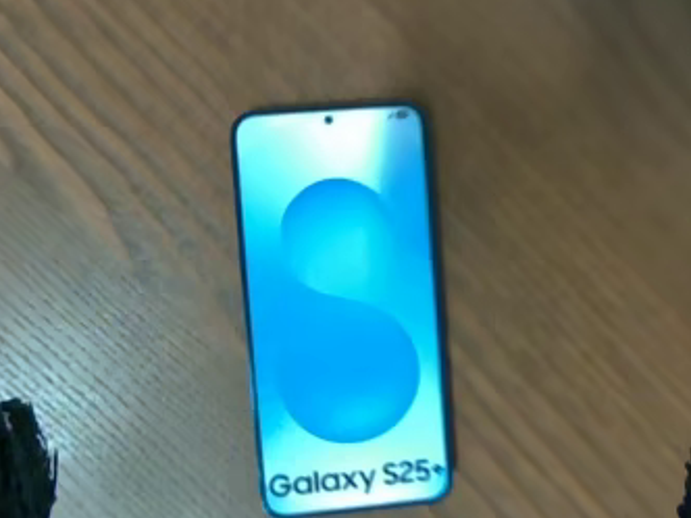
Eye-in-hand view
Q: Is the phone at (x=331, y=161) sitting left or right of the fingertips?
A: Left
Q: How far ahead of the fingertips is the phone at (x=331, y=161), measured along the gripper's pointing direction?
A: About 177mm
